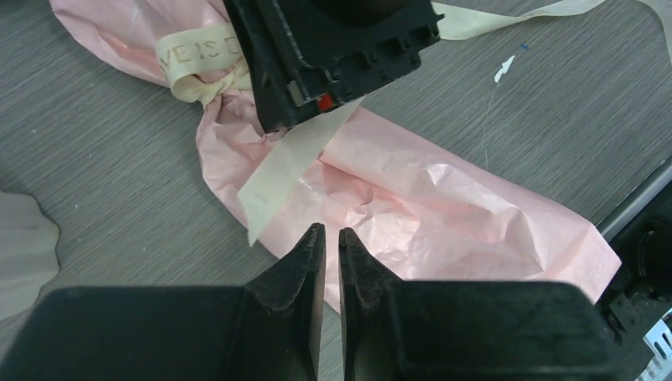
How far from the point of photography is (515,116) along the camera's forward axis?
272 mm

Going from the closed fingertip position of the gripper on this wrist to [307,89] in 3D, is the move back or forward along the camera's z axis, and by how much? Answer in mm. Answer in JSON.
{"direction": "back", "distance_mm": 32}

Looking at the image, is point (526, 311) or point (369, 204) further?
point (369, 204)

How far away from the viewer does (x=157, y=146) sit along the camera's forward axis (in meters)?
0.224

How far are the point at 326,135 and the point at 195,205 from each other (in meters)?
0.104

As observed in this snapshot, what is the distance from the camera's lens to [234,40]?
0.604 feet

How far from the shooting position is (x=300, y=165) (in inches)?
7.43

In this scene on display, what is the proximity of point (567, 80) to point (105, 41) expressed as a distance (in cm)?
33.1

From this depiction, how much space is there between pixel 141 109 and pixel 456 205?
209 millimetres

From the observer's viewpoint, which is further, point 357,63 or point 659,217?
point 659,217

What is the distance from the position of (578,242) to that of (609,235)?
0.109m

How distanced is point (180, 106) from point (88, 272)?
0.120 metres

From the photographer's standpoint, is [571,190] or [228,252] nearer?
[228,252]

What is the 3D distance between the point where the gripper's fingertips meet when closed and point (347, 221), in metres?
0.064

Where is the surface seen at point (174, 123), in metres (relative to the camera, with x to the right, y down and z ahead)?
(-0.107, -0.046, 0.226)

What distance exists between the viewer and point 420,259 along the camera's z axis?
0.224 metres

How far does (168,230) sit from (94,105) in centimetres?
9.3

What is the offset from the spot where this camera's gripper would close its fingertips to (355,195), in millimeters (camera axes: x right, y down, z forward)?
(15, -16, 66)

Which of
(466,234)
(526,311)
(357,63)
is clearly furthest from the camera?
(466,234)

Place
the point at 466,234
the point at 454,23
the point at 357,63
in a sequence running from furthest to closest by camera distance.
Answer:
the point at 454,23, the point at 466,234, the point at 357,63

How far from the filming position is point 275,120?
17.7 cm

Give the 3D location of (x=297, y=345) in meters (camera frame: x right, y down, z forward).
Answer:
(-0.008, 0.031, 0.070)

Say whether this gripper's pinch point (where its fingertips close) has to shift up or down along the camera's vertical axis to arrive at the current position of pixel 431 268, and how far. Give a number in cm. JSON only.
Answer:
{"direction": "down", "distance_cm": 3.1}

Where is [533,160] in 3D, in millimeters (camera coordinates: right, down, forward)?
(159, -26, 273)

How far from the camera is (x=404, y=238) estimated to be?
8.79 inches

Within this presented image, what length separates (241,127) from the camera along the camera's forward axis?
0.636ft

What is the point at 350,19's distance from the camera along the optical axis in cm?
11.7
